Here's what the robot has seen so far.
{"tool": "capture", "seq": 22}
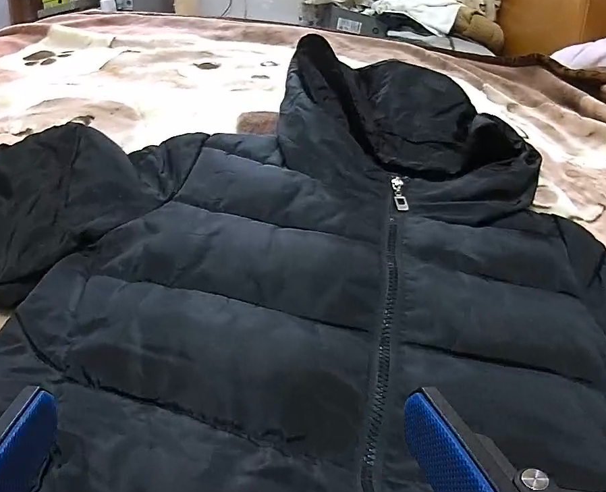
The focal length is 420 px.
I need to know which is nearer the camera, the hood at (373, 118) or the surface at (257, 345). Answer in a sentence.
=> It looks like the surface at (257, 345) is nearer.
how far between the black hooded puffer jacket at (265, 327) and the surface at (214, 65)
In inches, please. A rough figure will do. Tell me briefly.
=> Best guess: 25 in.
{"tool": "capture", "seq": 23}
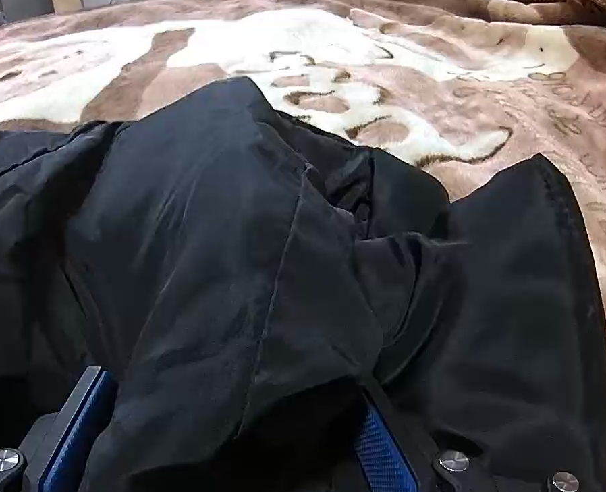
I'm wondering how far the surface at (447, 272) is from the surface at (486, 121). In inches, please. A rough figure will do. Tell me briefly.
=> ~10 in
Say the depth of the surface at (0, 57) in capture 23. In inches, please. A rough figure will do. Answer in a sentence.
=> That's 23 in.
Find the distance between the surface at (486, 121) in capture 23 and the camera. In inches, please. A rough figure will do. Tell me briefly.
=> Estimated at 13 in.
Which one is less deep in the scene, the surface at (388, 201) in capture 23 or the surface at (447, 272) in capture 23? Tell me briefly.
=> the surface at (447, 272) in capture 23
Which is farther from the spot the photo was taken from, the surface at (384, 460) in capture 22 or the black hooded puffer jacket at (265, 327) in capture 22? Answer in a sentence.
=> I think the black hooded puffer jacket at (265, 327) in capture 22.
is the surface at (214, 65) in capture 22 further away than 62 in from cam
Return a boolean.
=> false
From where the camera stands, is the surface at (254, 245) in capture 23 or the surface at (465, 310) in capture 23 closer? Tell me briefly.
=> Closer: the surface at (254, 245) in capture 23
